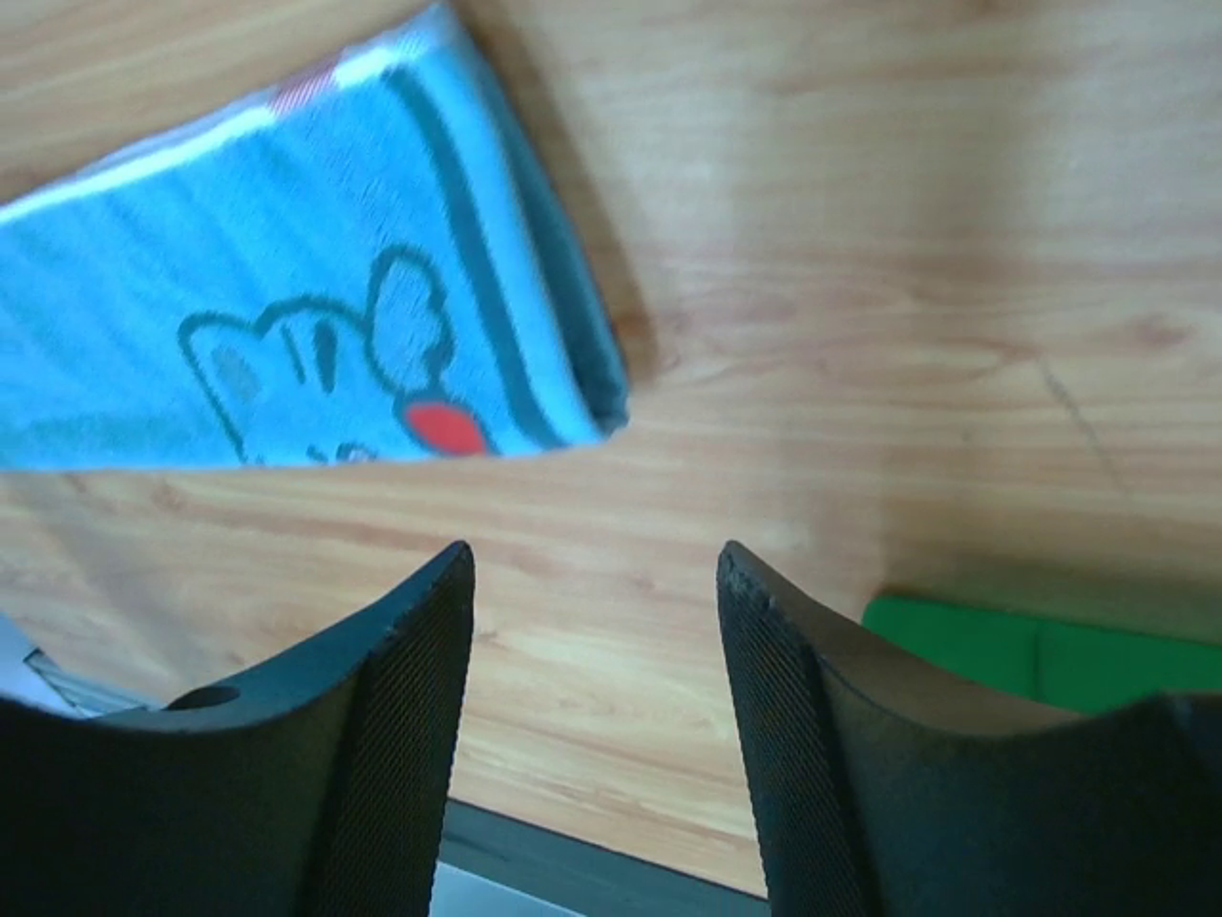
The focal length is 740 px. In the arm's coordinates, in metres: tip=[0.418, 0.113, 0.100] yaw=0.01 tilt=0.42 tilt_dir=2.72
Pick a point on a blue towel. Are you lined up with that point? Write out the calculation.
Blue towel: at (333, 272)
Going straight down, the gripper lands at: (713, 350)
Error right in the picture ≈ -0.120 m
Error up in the picture ≈ 0.008 m
Picture right, in the arm's axes = (cos(yaw), sin(yaw)) = (cos(0.01), sin(0.01)) = (1.000, 0.010)
Picture up, in the arm's axes = (-sin(yaw), cos(yaw)) = (-0.010, 1.000)
Move = error right · picture right + error up · picture up = -0.120 · (1.000, 0.010) + 0.008 · (-0.010, 1.000) = (-0.120, 0.007) m
Target = tip + move = (0.418, 0.113) + (-0.120, 0.007) = (0.298, 0.120) m
Distance to move = √((-0.120)² + 0.007²) = 0.120 m
Lined up (within 0.02 m)? 0.120 ≥ 0.02, so no
